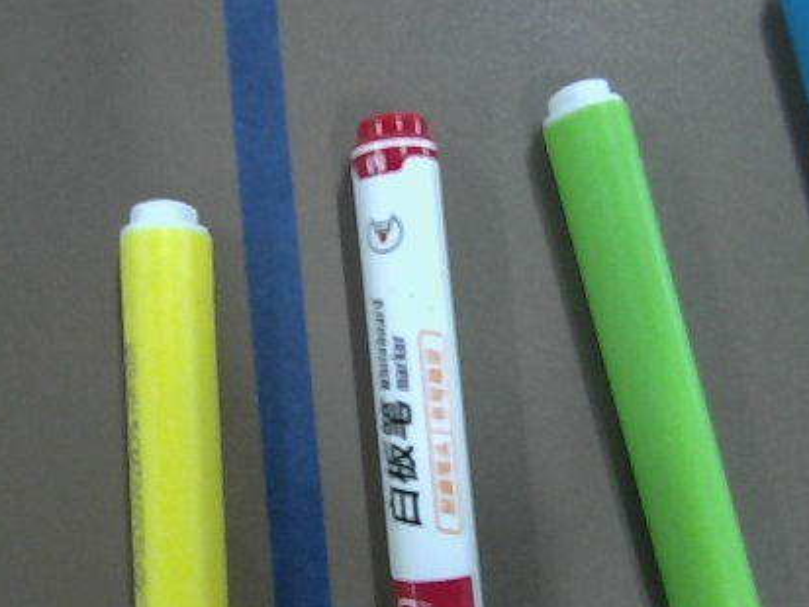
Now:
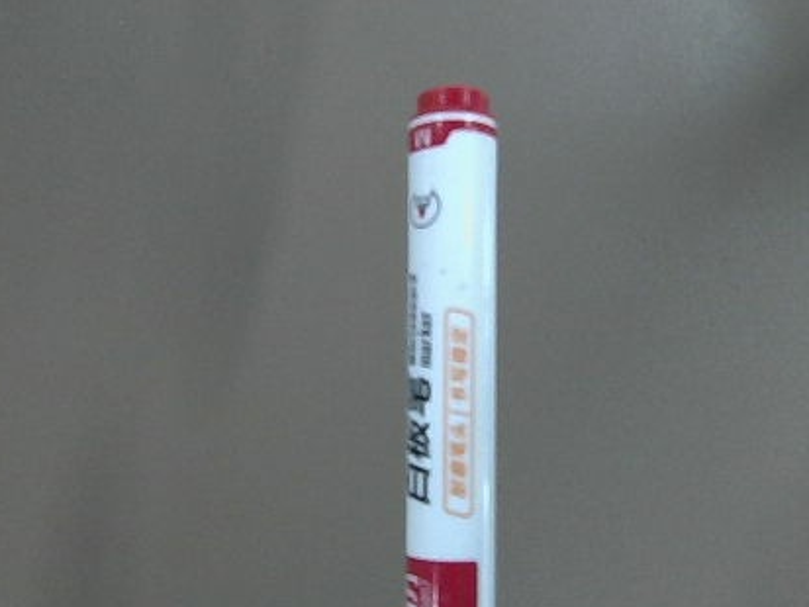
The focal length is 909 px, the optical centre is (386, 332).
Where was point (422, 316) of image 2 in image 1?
moved
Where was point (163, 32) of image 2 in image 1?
out of view
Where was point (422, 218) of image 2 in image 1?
moved
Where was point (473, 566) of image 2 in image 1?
moved
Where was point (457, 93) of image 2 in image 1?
moved
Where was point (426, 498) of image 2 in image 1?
moved
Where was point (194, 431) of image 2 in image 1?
out of view
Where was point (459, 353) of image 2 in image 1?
moved
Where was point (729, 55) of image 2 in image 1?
out of view
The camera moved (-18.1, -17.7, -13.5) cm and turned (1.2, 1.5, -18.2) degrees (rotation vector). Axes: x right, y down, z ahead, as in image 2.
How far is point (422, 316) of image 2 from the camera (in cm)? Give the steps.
In image 1: it moved, so can't triangulate
Estimated depth ≈ 13.6 cm
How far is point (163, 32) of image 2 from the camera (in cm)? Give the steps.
In image 1: out of view, so can't triangulate
Estimated depth ≈ 30.8 cm
